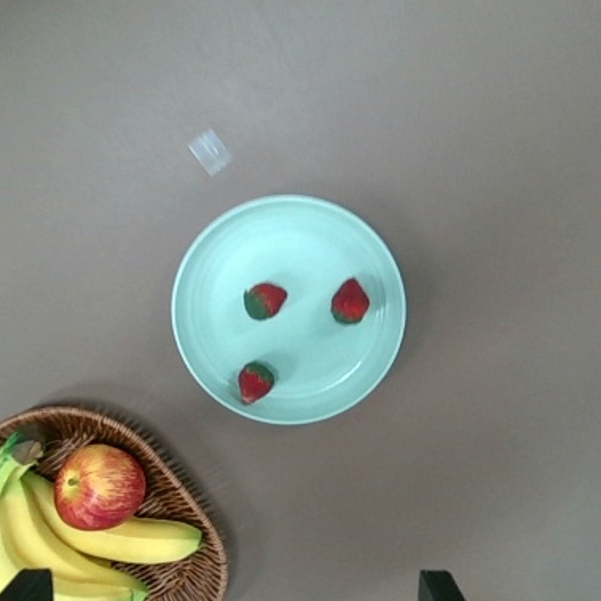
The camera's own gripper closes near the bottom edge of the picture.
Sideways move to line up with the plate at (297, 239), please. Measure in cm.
Right 2.6 centimetres.
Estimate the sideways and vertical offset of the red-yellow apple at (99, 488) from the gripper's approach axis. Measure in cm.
Left 14.0 centimetres, then down 8.5 centimetres.
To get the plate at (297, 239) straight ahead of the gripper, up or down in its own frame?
Up.
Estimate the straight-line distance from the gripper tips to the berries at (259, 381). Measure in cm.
36.9 centimetres.
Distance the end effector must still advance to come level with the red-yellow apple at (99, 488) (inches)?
13.7 inches.
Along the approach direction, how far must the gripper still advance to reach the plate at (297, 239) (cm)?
37.0 centimetres.
